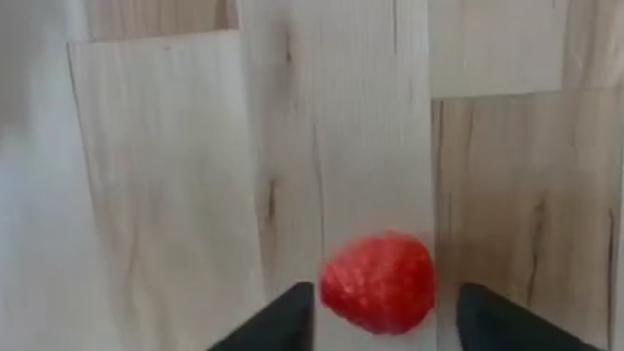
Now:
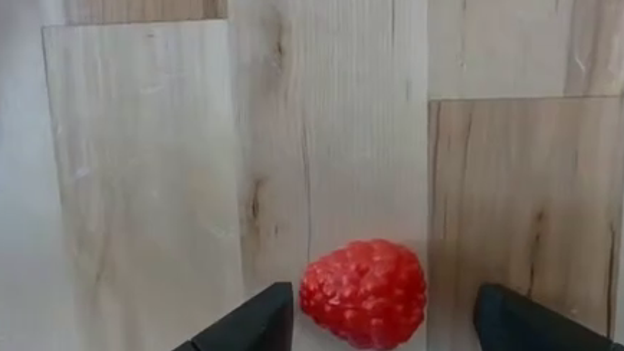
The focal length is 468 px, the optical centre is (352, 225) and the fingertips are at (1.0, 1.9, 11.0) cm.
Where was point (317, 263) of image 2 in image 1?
[332, 259]
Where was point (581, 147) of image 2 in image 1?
[579, 138]
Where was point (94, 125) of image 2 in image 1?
[120, 135]
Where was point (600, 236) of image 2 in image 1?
[599, 222]
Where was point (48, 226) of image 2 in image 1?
[82, 231]
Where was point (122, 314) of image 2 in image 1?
[154, 309]
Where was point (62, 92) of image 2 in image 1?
[89, 105]
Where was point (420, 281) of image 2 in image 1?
[428, 270]
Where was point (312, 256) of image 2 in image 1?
[327, 249]
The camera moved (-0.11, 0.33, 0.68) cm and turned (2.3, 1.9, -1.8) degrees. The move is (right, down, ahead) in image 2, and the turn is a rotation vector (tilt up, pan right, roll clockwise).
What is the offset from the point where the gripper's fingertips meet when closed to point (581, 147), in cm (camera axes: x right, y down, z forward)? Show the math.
In image 1: (579, 138)
Lens distortion: small
With the camera's turn undone = (579, 138) rotated by (-2.3, -1.9, 1.8) degrees = (561, 165)
Parallax in x = 561 − 581 = -20 px
Pixels from centre = 561 − 352 = 209 px
Depth = (focal length × move right − pixels from centre × move ahead) ÷ parallax = (468 × (-0.11) − 209 × 0.68) ÷ (-20) = (-51.48 − 142.12) ÷ (-20) = -193.6 ÷ (-20) = 9.7 cm
Right of the camera = (x − centre x) × depth ÷ focal length = (581 − 352) × 9.7 ÷ 468 = 4.7 cm
Down from the camera = (y − centre y) × depth ÷ focal length = (147 − 225) × 9.7 ÷ 468 = -1.6 cm
From the fingertips = (right, down, depth) − fingertips = (4.7, -1.6, 9.7) − (1.0, 1.9, 11.0) = (3.7, -3.5, -1.3) cm
Between the fingers? no
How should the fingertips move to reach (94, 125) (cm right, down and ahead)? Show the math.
In image 1: (120, 135)
Lens distortion: small
With the camera's turn undone = (120, 135) rotated by (-2.3, -1.9, 1.8) degrees = (105, 145)
Parallax in y = 145 − 125 = 20 px
Pixels from centre = 145 − 225 = -80 px
Depth = (focal length × move down − pixels from centre × move ahead) ÷ parallax = (468 × 0.33 − (-80) × 0.68) ÷ 20 = (154.44 − (-54.4)) ÷ 20 = 208.84 ÷ 20 = 10.4 cm
Right of the camera = (x − centre x) × depth ÷ focal length = (94 − 352) × 10.4 ÷ 468 = -5.7 cm
Down from the camera = (y − centre y) × depth ÷ focal length = (125 − 225) × 10.4 ÷ 468 = -2.2 cm
From the fingertips = (right, down, depth) − fingertips = (-5.7, -2.2, 10.4) − (1.0, 1.9, 11.0) = (-6.7, -4.1, -0.6) cm
Between the fingers? no
